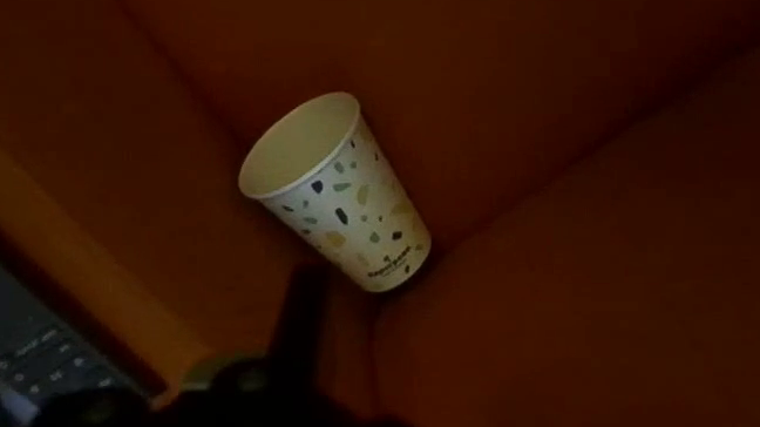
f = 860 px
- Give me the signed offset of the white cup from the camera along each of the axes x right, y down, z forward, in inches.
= (-1.2, 0.6, 20.3)
